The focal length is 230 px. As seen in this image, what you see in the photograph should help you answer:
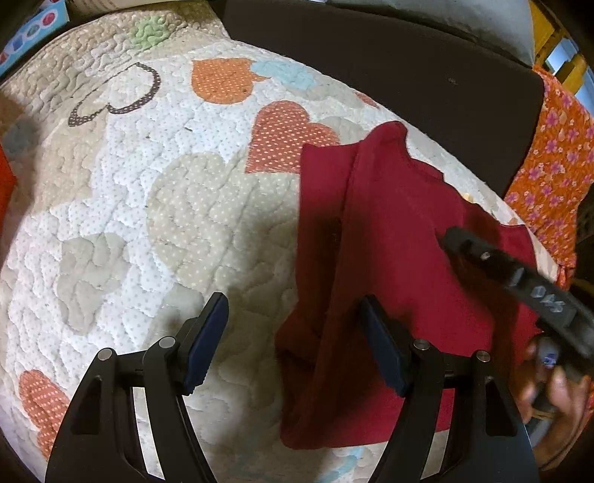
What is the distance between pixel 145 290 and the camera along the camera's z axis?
0.382 ft

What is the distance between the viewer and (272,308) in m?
0.141

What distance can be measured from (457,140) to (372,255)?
0.334 meters

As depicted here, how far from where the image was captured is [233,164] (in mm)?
166

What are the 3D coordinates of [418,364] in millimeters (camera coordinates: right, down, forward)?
(42, 43, 64)

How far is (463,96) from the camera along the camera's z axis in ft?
0.778

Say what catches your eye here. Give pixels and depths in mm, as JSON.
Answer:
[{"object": "red shirt", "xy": [394, 259], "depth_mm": 141}]

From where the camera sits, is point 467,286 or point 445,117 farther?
point 445,117

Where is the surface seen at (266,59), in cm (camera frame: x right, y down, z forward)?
(-4.0, -24.9, 24.4)

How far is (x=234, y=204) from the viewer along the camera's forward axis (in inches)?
6.11

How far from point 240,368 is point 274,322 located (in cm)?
3.6

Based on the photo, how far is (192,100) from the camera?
6.89 inches

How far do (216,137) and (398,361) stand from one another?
7.58 inches

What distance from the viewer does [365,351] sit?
4.59 inches

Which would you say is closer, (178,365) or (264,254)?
(178,365)

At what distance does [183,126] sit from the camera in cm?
16.3

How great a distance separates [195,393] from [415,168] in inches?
9.75

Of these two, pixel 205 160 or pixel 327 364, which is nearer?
pixel 327 364
